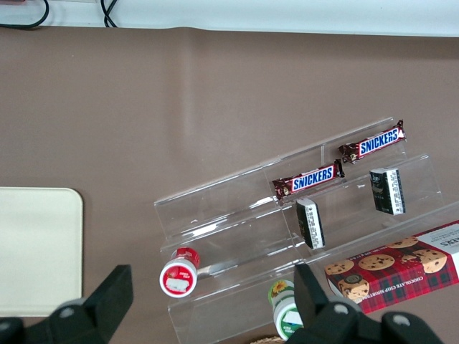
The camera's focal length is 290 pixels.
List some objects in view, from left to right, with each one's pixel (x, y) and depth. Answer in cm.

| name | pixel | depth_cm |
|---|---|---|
| white bottle with red lid | [178, 278] | 40.2 |
| clear plastic organizer | [192, 216] | 58.3 |
| clear plastic organizer | [232, 302] | 52.4 |
| white bottle with green label | [281, 296] | 36.3 |
| chocolate bar | [284, 187] | 49.7 |
| chocolate bar | [308, 212] | 43.5 |
| chocolate bar | [351, 153] | 52.9 |
| chocolate bar | [387, 192] | 44.8 |

